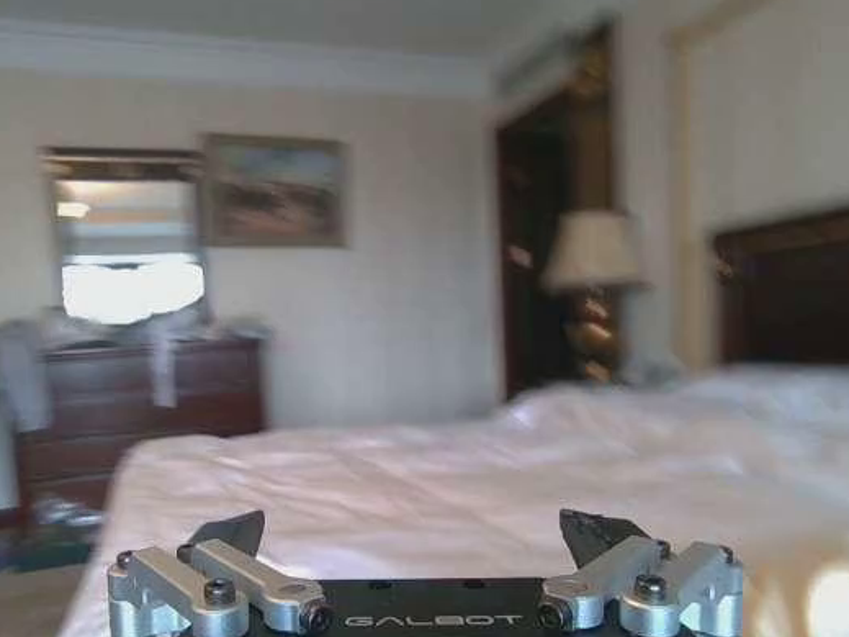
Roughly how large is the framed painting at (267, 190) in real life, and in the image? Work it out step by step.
Actual span ≈ 76.5 cm
Edges: (208, 190), (342, 190)
Apparent span = 342 - 208 = 134 px
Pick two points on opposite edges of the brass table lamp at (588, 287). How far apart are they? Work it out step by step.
Actual span ≈ 59.6 cm
Edges: (574, 347), (607, 212)
Apparent span = √((607 - 574)² + (347 - 212)²) = 139 px
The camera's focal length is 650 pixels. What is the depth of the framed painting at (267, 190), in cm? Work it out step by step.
Distance from the camera = focal length · actual span / apparent span = 650 · 76.5 / 134 = 371.1 cm
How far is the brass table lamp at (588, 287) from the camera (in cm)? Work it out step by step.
Distance from the camera = focal length · actual span / apparent span = 650 · 59.6 / 139 = 278.7 cm
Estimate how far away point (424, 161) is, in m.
3.958
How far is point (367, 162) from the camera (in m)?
3.841
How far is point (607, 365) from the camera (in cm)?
284.1
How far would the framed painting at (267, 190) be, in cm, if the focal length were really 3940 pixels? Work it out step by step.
Distance from the camera = focal length · actual span / apparent span = 3940 · 76.5 / 134 = 2249.3 cm
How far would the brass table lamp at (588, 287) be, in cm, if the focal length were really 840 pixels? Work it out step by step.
Distance from the camera = focal length · actual span / apparent span = 840 · 59.6 / 139 = 360.2 cm
